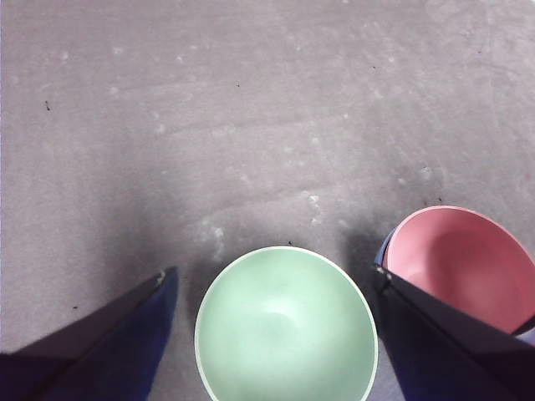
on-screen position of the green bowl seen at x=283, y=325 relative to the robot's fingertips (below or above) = below
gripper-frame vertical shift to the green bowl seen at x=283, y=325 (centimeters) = 18.0 down
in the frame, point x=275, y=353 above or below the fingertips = below
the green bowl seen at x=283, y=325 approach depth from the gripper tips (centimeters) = 20.0
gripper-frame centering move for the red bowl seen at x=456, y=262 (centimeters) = 19.1 right, 12.9 down
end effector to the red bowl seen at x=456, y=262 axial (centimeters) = 23.7
